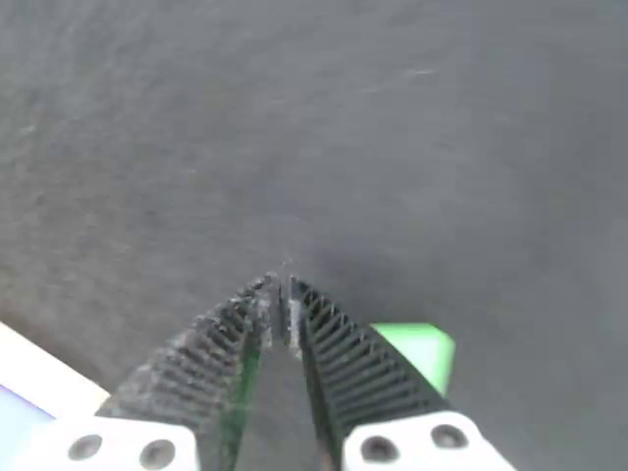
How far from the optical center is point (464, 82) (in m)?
0.147

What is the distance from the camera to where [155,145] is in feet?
0.449

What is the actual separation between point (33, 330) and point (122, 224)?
45 millimetres

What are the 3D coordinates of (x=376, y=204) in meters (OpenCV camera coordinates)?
(0.024, -0.008, 0.157)

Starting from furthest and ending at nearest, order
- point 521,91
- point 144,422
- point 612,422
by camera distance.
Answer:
point 612,422, point 521,91, point 144,422

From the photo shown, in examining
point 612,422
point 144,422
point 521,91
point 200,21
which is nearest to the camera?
point 144,422

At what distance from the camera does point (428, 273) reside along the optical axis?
162mm

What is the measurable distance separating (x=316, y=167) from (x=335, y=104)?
21 millimetres

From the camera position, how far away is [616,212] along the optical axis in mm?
168

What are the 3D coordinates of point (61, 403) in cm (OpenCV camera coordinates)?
(-8.2, 5.8, 14.8)

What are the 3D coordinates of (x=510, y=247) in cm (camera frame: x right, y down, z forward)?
(7.4, 0.7, 16.4)

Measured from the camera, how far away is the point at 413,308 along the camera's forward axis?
0.165 m

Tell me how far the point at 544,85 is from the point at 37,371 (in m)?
0.192

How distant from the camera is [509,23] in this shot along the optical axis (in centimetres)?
14.4

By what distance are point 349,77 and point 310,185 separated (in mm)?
37

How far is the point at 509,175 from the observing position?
15.8 centimetres

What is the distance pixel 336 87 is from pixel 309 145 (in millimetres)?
20

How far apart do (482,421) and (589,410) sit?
5.0 cm

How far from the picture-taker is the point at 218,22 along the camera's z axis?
13.0cm

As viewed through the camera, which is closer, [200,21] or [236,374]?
[236,374]

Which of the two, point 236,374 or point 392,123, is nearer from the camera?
point 236,374

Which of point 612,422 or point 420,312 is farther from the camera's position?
point 612,422

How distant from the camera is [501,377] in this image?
6.99 inches
